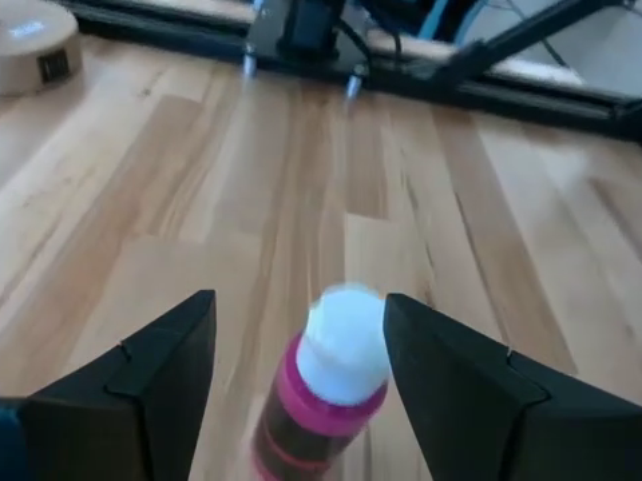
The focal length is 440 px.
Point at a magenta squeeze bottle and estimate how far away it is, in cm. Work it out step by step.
Pixel: (331, 382)
Edges: (279, 366), (374, 413)
Size in the image = √((374 − 279)² + (413 − 366)²) = 106 px
Physical size ≈ 3.1 cm
Depth = focal length × physical size / size in the image = 440 × 3.1 / 106 = 12.9 cm
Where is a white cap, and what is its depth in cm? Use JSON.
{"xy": [343, 356], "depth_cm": 11.5}
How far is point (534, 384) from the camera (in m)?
0.06
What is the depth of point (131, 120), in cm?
34.9
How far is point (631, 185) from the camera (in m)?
0.39
